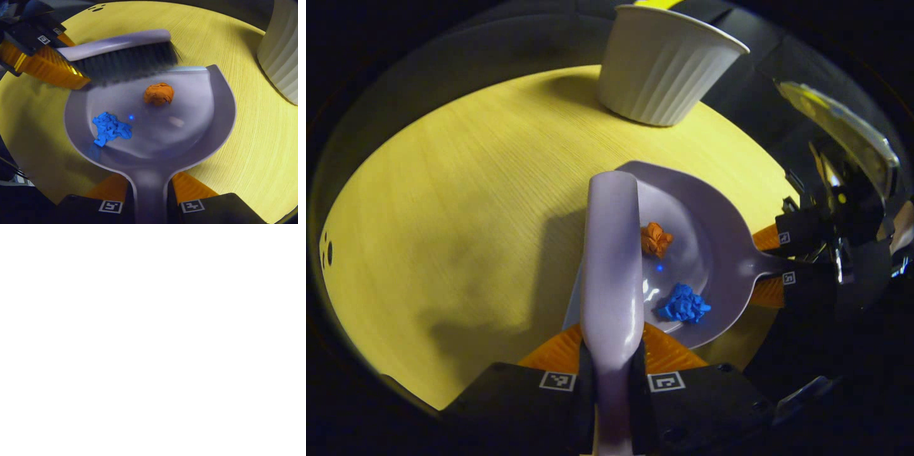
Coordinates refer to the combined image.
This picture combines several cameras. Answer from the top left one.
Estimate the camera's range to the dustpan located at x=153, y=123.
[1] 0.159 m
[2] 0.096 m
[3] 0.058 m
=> [1]
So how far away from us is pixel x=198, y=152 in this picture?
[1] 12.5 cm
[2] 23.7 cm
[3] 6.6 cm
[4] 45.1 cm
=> [1]
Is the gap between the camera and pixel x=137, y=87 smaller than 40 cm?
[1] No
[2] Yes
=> [2]
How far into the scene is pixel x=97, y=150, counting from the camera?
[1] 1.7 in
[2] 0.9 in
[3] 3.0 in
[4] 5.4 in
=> [4]
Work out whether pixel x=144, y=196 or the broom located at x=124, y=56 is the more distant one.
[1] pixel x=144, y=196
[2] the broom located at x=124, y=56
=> [2]
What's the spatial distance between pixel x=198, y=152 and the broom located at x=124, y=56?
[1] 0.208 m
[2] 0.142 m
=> [2]
